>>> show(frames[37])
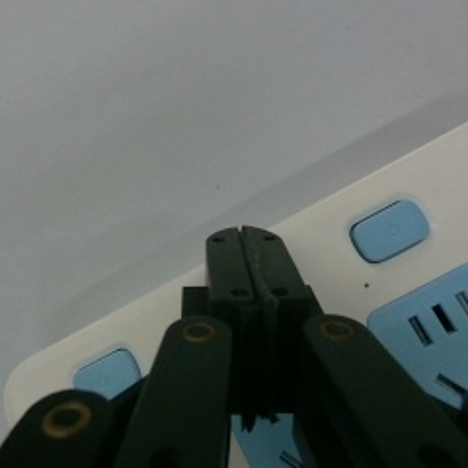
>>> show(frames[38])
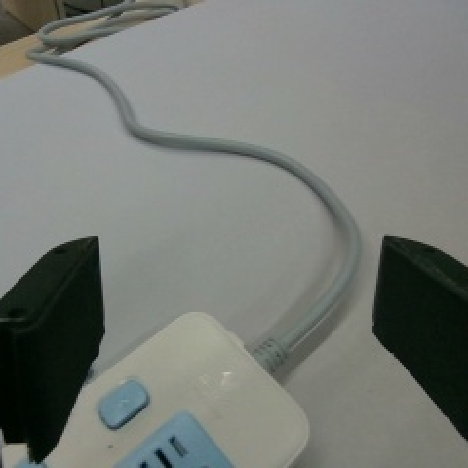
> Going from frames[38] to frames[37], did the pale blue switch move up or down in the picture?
up
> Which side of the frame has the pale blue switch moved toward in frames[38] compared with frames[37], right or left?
left
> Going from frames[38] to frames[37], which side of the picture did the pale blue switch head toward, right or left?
right
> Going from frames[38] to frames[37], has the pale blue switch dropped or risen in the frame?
risen
